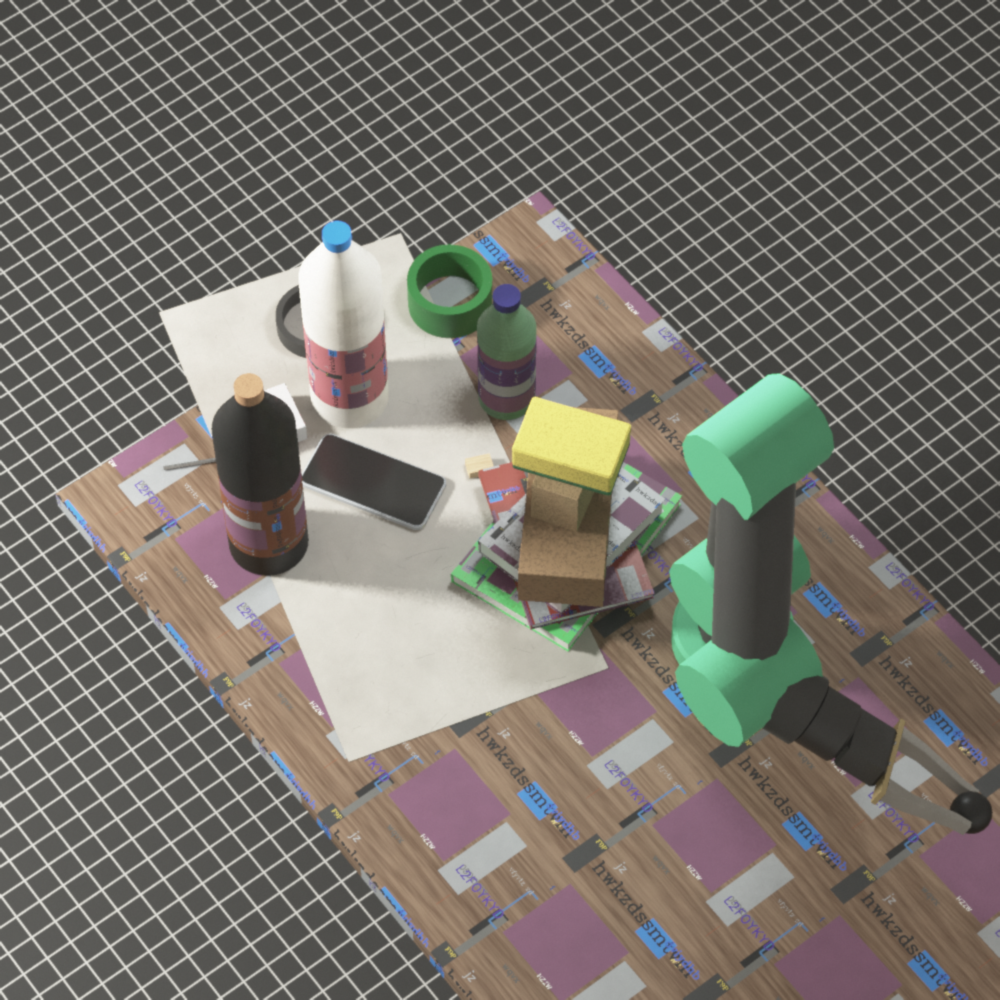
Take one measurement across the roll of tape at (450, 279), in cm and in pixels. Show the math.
True size: about 10.9 cm
Edges: (450, 244), (450, 338)
Size in the image = 338 - 244 = 94 px
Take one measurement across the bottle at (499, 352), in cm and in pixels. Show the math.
True size: about 6.3 cm
Edges: (477, 352), (535, 352)
Size in the image = 535 - 477 = 58 px
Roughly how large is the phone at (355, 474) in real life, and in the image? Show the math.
True size: about 15.1 cm
Edges: (311, 457), (435, 505)
Size in the image = sqrt((435 - 311)^2 + (505 - 457)^2) = 133 px
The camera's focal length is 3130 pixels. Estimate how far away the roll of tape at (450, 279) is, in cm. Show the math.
Depth = focal length * true size / size in the image = 3130 * 10.9 / 94 = 362.9 cm
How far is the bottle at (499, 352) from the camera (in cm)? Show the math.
Depth = focal length * true size / size in the image = 3130 * 6.3 / 58 = 340.0 cm
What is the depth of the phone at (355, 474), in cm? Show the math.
Depth = focal length * true size / size in the image = 3130 * 15.1 / 133 = 355.4 cm
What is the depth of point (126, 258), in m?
4.534
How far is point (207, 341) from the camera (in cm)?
356.9
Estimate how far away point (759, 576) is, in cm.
303.2
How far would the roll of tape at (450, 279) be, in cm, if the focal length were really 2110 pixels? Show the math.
Depth = focal length * true size / size in the image = 2110 * 10.9 / 94 = 244.7 cm
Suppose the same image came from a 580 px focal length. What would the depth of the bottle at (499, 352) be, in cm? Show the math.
Depth = focal length * true size / size in the image = 580 * 6.3 / 58 = 63.0 cm
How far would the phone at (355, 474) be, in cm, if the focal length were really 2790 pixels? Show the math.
Depth = focal length * true size / size in the image = 2790 * 15.1 / 133 = 316.8 cm
